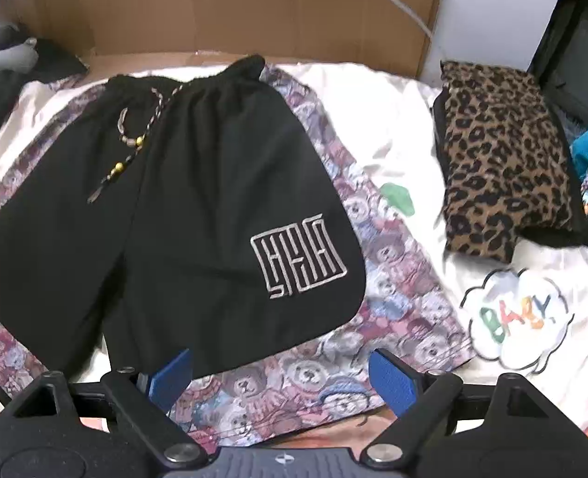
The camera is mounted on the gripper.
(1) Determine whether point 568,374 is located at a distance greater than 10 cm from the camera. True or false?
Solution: true
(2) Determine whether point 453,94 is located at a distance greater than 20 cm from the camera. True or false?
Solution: true
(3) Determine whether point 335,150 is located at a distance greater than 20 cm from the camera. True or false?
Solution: true
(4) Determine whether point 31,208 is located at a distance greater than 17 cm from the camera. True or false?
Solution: true
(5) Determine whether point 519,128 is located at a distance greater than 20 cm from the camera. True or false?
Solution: true
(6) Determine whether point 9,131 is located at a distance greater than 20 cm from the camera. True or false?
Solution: true
